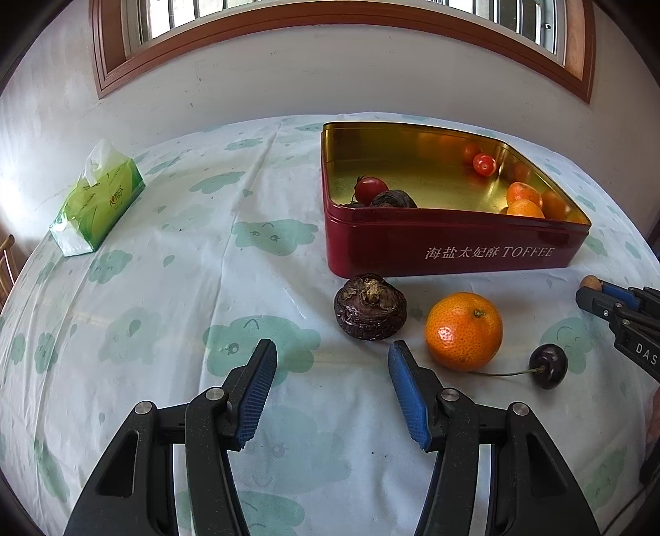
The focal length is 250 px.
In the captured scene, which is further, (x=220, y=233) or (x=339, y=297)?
(x=220, y=233)

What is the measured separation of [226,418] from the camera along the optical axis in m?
0.069

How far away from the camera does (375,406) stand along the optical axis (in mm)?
110

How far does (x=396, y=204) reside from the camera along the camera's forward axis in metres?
0.166

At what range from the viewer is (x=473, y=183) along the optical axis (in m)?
0.248

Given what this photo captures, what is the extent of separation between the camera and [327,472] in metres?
0.090

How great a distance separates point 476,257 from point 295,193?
0.166m

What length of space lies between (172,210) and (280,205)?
126 mm

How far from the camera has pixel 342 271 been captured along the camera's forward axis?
0.159m

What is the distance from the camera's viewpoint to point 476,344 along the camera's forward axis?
0.099 metres

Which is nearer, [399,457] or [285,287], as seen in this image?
[399,457]

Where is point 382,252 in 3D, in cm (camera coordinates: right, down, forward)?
(2.9, -1.6, 14.5)

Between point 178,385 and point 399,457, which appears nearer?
point 399,457

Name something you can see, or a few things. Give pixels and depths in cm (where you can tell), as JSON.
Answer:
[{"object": "dark cherry", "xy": [548, 366]}, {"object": "dark wrinkled fruit", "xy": [370, 308], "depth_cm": 12.3}]

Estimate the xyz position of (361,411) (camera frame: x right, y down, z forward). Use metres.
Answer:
(0.014, 0.063, 0.109)

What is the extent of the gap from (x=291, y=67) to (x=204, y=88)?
0.748ft

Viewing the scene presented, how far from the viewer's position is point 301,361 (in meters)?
0.126
